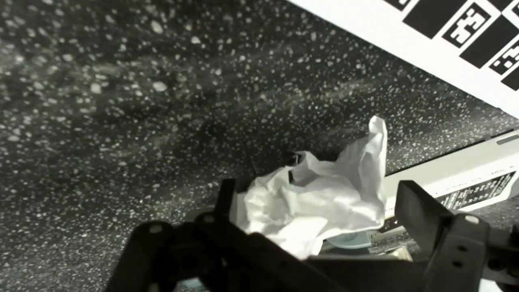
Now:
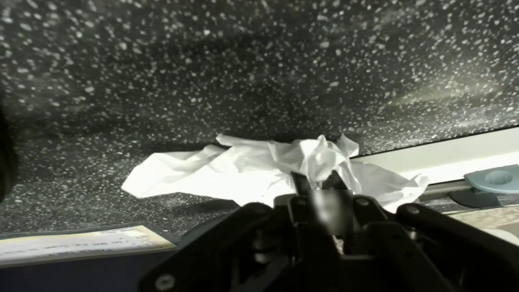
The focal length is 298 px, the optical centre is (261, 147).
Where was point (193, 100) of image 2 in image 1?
[38, 214]
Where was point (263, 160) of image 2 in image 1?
hidden
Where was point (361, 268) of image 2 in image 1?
on the gripper
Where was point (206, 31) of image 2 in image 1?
[15, 171]
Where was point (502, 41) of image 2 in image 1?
[268, 139]
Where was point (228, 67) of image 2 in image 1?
[52, 189]
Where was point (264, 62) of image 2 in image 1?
[81, 181]
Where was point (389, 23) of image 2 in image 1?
[163, 143]
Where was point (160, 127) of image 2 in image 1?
[23, 238]
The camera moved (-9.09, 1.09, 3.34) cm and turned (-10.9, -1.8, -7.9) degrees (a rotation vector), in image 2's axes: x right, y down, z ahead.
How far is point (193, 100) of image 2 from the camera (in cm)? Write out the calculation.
In image 1: (38, 214)
Lens distortion: small
Without the rotation = (38, 214) rotated by (10.9, 1.8, 7.9) degrees = (52, 126)
Parallax in x = 52 - 193 = -141 px
Pixels from centre = 52 - 261 = -209 px
Depth = (focal length · move right - pixels from centre · move ahead) / parallax = (298 · (-9.09) - (-209) · 3.34) / (-141) = (-2708.82 - (-698.06)) / (-141) = -2010.76 / (-141) = 14.3 cm
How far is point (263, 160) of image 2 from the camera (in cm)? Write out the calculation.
In image 1: hidden, so can't triangulate
Estimated depth ≈ 17.3 cm
